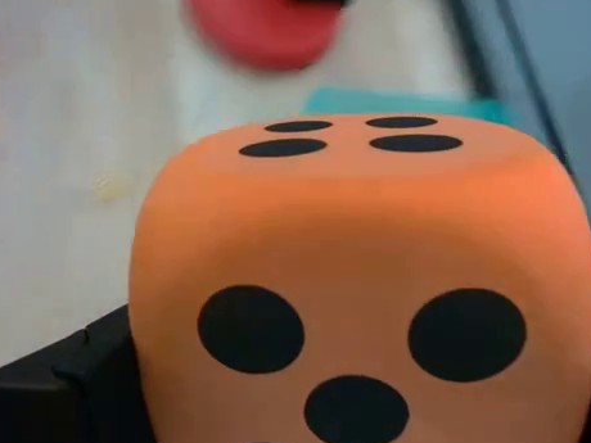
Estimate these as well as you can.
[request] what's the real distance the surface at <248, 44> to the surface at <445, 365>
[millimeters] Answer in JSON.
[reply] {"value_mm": 342}
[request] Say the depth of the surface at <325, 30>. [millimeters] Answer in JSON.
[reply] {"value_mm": 373}
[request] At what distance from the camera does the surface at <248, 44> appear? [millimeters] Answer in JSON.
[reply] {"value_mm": 352}
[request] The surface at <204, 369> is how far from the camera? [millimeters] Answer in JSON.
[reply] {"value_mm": 68}
